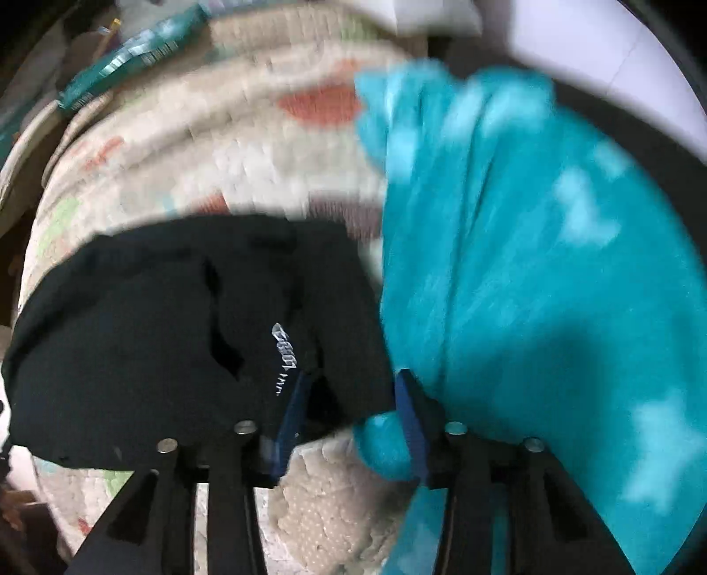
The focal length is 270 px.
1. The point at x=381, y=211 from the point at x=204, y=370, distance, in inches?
6.4 in
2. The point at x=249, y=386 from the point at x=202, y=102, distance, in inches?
13.2 in
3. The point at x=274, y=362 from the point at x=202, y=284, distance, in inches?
2.6 in
